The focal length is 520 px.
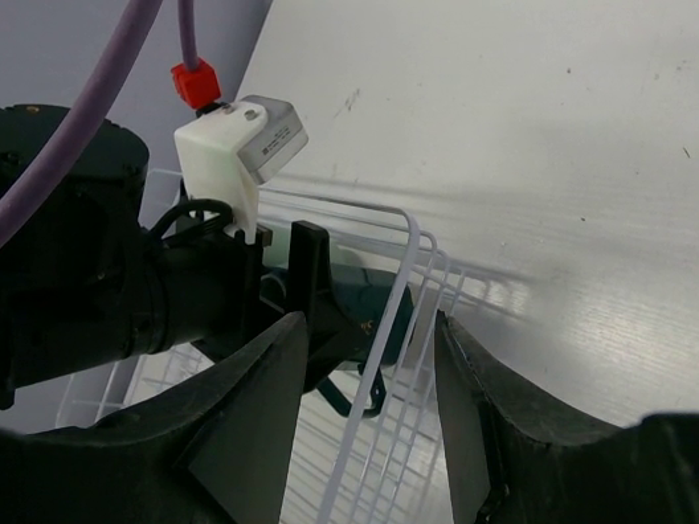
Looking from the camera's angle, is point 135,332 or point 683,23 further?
point 683,23

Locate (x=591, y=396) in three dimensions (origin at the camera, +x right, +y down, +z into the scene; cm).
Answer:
(15.8, 8.8, 32.9)

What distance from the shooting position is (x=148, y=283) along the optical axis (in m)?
0.25

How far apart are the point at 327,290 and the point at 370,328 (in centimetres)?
8.0

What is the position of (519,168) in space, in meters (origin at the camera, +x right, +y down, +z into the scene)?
(0.137, -0.076, 0.411)

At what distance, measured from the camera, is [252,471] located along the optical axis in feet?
0.31

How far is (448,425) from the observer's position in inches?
4.42

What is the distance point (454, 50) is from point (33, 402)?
2.192ft

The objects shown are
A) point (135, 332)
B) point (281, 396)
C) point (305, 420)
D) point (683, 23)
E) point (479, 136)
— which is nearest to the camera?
point (281, 396)

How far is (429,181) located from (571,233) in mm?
145

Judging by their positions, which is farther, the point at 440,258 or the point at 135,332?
the point at 440,258

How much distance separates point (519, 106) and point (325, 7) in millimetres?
352

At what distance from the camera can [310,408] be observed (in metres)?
0.49

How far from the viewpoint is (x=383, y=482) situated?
0.42 meters

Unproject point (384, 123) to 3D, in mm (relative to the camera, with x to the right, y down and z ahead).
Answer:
(36, -142, 531)

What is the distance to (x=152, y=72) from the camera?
2.345 feet

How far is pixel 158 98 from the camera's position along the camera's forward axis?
72.7cm

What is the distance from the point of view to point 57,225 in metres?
0.19

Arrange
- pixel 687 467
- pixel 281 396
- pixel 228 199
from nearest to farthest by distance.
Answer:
pixel 687 467 → pixel 281 396 → pixel 228 199

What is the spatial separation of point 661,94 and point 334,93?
1.164 feet

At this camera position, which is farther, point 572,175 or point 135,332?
point 572,175

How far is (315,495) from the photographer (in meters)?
0.46

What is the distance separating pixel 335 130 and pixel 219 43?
30.8 cm
